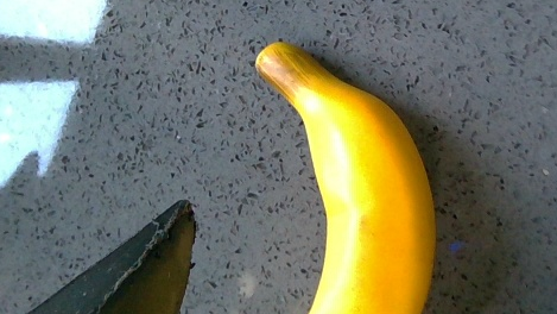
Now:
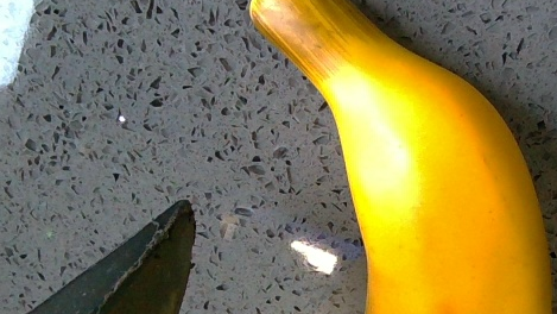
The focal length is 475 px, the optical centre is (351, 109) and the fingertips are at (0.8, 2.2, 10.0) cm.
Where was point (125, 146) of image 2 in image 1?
[179, 154]
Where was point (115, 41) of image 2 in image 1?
[177, 88]
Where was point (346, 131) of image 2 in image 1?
[314, 141]
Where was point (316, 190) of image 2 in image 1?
[299, 178]
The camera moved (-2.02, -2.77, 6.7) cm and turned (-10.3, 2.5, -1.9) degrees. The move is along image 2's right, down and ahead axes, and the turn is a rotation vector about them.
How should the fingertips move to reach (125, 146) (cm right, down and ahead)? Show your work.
Match in image 1: (179, 154)
Lens distortion: small
Corrected for the turn = (179, 154) rotated by (10.3, -2.5, 1.9) degrees = (155, 62)
Parallax in y = 62 - 146 = -84 px
Pixels from centre = 62 - 109 = -47 px
Depth = (focal length · move down - pixels from centre · move ahead) / parallax = (475 · (-2.77) - (-47) · 6.7) / (-84) = (-1315.75 - (-314.9)) / (-84) = -1000.85 / (-84) = 11.9 cm
Right of the camera = (x - centre x) · depth / focal length = (125 - 351) · 11.9 / 475 = -5.7 cm
Down from the camera = (y - centre y) · depth / focal length = (146 - 109) · 11.9 / 475 = 0.9 cm
From the fingertips = (right, down, depth) - fingertips = (-5.7, 0.9, 11.9) - (0.8, 2.2, 10.0) = (-6.5, -1.3, 1.9) cm
Between the fingers? no
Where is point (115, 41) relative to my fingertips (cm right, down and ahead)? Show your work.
Match in image 1: (177, 88)
Lens distortion: small
Corrected for the turn = (177, 88) rotated by (10.3, -2.5, 1.9) degrees = (150, -7)
Parallax in y = -7 - 41 = -48 px
Pixels from centre = -7 - 109 = -116 px
Depth = (focal length · move down - pixels from centre · move ahead) / parallax = (475 · (-2.77) - (-116) · 6.7) / (-48) = (-1315.75 - (-777.2)) / (-48) = -538.55 / (-48) = 11.2 cm
Right of the camera = (x - centre x) · depth / focal length = (115 - 351) · 11.2 / 475 = -5.6 cm
Down from the camera = (y - centre y) · depth / focal length = (41 - 109) · 11.2 / 475 = -1.6 cm
From the fingertips = (right, down, depth) - fingertips = (-5.6, -1.6, 11.2) - (0.8, 2.2, 10.0) = (-6.4, -3.8, 1.2) cm
Between the fingers? no
